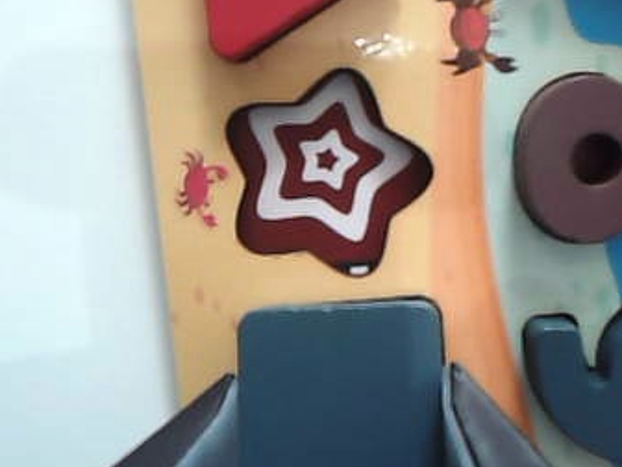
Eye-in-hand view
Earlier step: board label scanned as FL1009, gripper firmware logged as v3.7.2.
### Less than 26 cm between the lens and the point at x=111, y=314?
yes

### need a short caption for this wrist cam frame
Gripper over a kids' shape puzzle board

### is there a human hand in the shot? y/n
No

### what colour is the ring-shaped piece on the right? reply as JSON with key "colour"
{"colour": "brown"}

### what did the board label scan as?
The board label scanned as FL1009.

